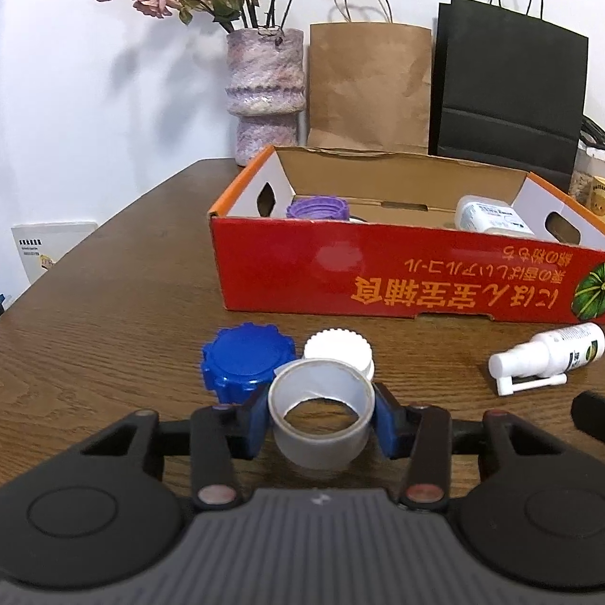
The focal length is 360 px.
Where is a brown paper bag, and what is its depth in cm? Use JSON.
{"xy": [368, 71], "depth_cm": 49.9}
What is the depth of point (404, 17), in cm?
47.5
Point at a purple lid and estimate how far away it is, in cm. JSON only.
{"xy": [321, 206], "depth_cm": 30.9}
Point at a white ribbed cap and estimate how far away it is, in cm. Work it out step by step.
Position in the image: (337, 344)
Edges: (309, 338), (372, 360)
Size in the image = sqrt((372 - 309)**2 + (360 - 338)**2) = 67 px
True size ~ 3.8 cm
Distance from the camera = focal length * true size / size in the image = 360 * 3.8 / 67 = 20.4 cm
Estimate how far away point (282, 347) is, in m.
0.196
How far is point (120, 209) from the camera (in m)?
0.768
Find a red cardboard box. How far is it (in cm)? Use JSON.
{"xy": [397, 264], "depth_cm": 21.7}
